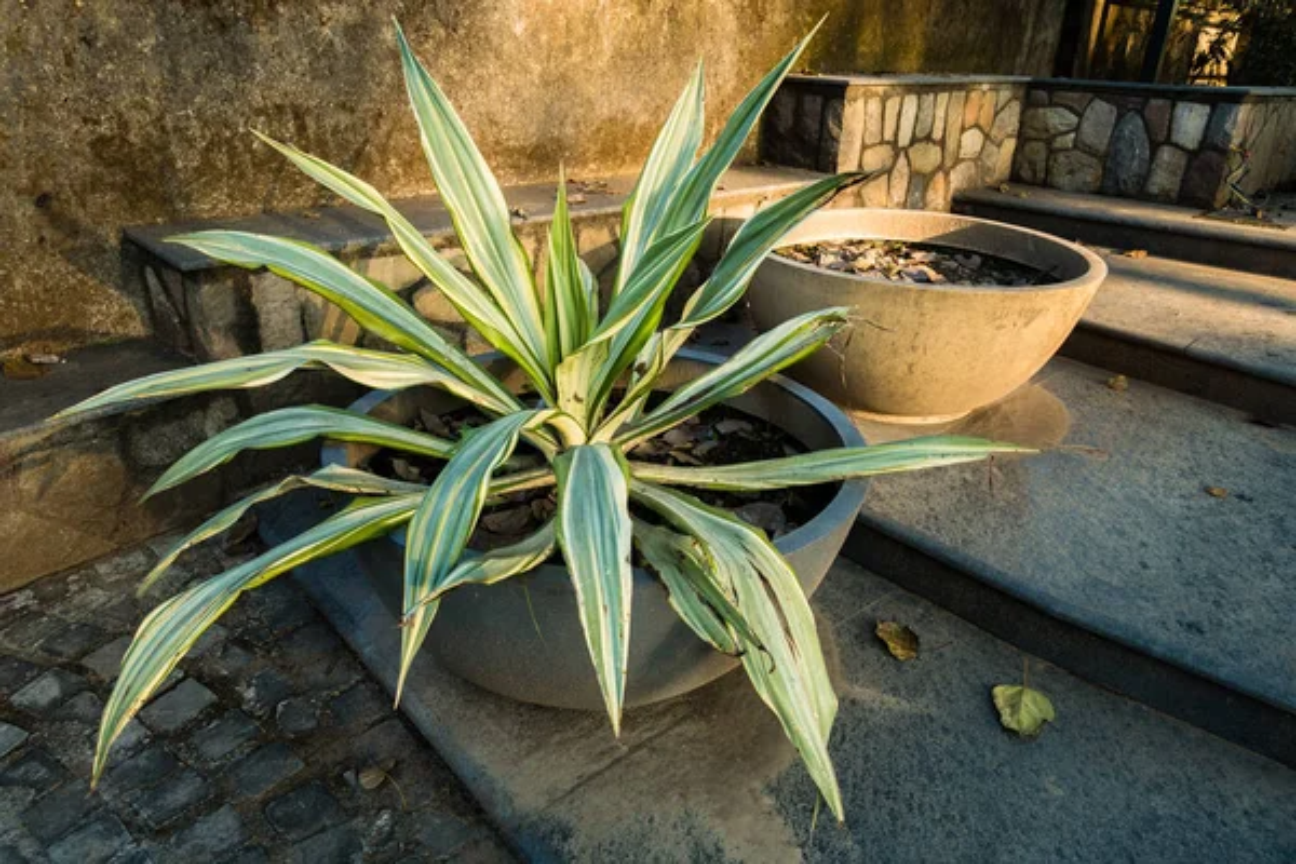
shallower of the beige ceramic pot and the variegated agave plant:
The variegated agave plant.
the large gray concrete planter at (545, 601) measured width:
57 cm.
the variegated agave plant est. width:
112 cm.
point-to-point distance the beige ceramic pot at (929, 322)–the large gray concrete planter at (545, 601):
90 cm.
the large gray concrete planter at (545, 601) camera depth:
119 cm.
